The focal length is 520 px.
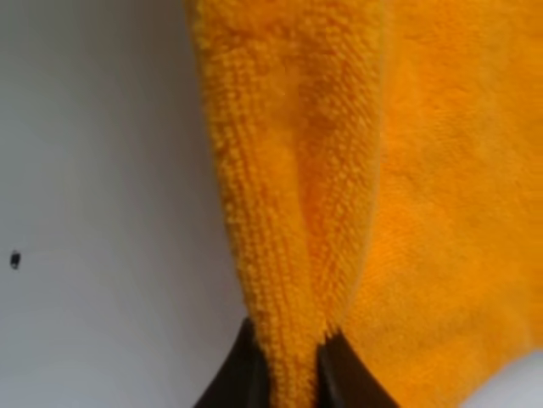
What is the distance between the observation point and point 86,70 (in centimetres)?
16.3

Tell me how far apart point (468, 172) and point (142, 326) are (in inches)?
5.16

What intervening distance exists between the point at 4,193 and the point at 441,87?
14.9 centimetres

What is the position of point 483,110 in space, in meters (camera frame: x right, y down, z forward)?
(0.075, -0.034, 0.187)

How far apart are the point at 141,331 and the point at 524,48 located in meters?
0.171

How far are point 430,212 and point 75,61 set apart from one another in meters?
0.129

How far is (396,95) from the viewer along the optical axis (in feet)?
0.569

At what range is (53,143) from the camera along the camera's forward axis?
16.7cm

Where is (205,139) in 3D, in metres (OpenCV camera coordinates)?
(-0.023, -0.022, 0.174)

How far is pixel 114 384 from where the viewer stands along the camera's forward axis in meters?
0.191

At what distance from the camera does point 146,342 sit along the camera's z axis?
0.189m

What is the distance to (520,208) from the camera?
0.201 meters

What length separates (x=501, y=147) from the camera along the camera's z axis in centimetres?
19.3

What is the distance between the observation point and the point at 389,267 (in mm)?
177

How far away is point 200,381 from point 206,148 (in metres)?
0.088

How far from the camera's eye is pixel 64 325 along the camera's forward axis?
18.3cm

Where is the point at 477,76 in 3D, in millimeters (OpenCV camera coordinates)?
(72, -45, 183)

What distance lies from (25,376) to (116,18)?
0.127 meters
